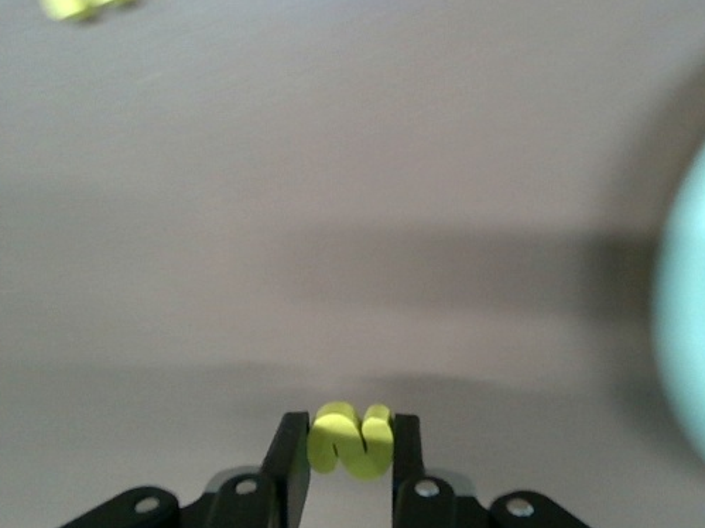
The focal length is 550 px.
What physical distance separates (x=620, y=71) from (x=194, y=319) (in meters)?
0.18

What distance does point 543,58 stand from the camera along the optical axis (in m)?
0.18

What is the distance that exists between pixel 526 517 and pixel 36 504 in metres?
0.22

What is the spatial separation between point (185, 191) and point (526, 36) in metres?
0.13

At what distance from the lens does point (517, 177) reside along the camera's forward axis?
192 millimetres

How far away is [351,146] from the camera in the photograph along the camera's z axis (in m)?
0.19

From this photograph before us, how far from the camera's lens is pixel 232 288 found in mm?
209

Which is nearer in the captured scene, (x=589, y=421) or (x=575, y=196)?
(x=575, y=196)

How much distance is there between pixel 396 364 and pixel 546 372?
0.06 meters

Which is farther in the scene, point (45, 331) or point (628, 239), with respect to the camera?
point (45, 331)

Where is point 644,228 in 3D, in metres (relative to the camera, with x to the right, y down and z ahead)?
(0.107, -0.013, 0.193)

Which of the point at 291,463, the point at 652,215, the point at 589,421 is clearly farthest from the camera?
the point at 589,421

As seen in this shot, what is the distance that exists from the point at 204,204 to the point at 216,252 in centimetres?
1.8

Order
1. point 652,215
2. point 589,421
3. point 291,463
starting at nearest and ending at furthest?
1. point 291,463
2. point 652,215
3. point 589,421

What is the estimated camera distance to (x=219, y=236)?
204mm

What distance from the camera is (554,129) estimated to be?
0.19 metres

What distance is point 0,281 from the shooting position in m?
0.21

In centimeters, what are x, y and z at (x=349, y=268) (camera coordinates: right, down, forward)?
(-0.1, 0.2, 20.4)

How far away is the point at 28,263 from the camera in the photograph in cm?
21.0

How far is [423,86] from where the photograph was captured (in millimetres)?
187

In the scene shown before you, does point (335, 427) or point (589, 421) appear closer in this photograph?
point (335, 427)

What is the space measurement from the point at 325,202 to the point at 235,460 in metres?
0.11

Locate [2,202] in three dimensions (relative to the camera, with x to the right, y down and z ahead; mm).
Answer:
(-127, -22, 205)
